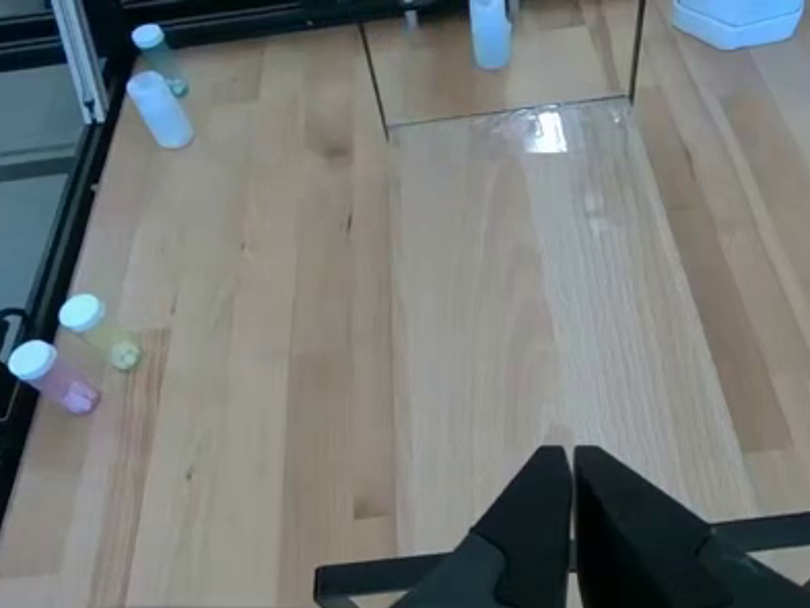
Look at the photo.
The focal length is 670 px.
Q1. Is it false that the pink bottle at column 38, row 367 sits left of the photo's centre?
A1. No

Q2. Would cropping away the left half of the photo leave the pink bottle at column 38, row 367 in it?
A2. No

